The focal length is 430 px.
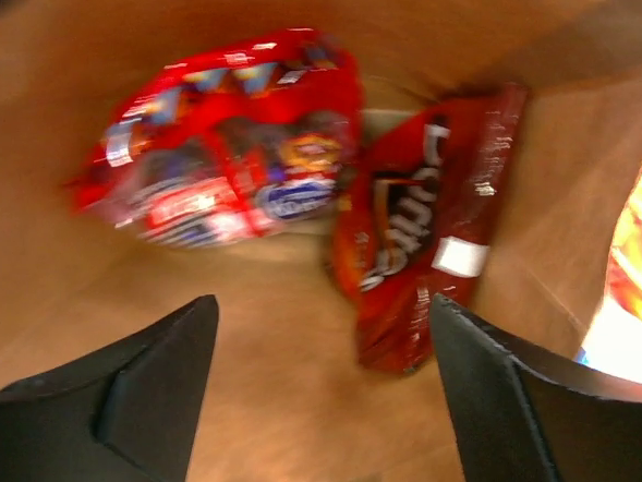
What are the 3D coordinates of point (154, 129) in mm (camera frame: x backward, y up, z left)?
(-221, 58, 86)

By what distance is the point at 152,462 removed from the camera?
0.094 metres

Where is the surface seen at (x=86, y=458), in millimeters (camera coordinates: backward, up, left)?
(-69, -35, 38)

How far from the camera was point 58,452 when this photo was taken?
2.44 inches

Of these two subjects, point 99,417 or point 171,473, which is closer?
point 99,417

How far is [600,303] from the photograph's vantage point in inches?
6.77

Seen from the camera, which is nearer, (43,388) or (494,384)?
(43,388)

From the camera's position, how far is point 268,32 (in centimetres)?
21.1

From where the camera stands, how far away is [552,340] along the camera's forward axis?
0.627 ft

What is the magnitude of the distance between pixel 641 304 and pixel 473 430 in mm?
318

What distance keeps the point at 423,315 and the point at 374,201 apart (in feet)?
0.279

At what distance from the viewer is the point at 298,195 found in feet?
0.934

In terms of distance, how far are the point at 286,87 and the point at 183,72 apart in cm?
5.2

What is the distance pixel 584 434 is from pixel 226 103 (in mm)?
213

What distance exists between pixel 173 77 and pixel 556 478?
0.214 m

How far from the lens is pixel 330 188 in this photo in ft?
0.959

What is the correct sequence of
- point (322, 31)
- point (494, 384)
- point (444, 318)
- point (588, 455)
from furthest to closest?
point (322, 31) > point (444, 318) > point (494, 384) > point (588, 455)

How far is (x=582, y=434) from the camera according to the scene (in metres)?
0.060

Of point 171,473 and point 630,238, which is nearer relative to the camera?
point 171,473

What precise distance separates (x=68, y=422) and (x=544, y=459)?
7.7cm

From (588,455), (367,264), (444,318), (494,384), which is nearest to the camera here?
(588,455)

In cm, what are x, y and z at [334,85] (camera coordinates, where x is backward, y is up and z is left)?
(-23.6, 8.5, -0.7)

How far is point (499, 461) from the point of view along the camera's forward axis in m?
0.090
